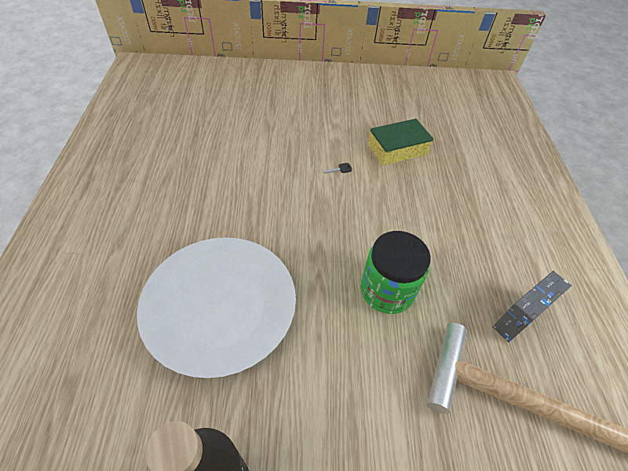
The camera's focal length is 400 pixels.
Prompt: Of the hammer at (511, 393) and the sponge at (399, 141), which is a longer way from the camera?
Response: the sponge

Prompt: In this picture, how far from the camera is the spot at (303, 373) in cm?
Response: 50 centimetres

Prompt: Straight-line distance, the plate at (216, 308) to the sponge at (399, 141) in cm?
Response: 43 centimetres

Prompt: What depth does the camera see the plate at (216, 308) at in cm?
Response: 54 centimetres

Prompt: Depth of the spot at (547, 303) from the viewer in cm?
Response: 49 centimetres

